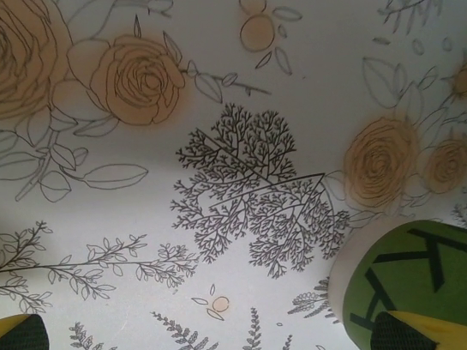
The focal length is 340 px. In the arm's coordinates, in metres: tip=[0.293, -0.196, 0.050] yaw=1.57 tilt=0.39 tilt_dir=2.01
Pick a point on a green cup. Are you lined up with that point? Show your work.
Green cup: at (414, 266)
Spot straight below the gripper: (174, 271)
Error right in the image ≈ 0.085 m
Error up in the image ≈ 0.001 m
Image right, in the arm's axes = (cos(yaw), sin(yaw)) = (cos(1.57), sin(1.57)) = (0.001, 1.000)
Image up, in the arm's axes = (-sin(yaw), cos(yaw)) = (-1.000, 0.001)
Move = error right × image right + error up × image up = 0.085 × (0.001, 1.000) + 0.001 × (-1.000, 0.001) = (-0.001, 0.085) m
New position = tip + move = (0.293, -0.196) + (-0.001, 0.085) = (0.292, -0.111) m
Distance to move = √((-0.001)² + 0.085²) = 0.085 m
Lined up (within 0.02 m)? 0.085 ≥ 0.02, so no
